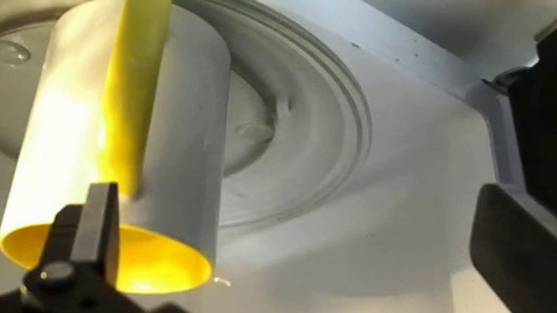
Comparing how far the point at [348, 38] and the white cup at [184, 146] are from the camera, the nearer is the white cup at [184, 146].
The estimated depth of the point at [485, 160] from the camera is 333 mm.
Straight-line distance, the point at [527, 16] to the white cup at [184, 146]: 191 mm.
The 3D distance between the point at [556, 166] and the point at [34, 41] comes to 238 mm.
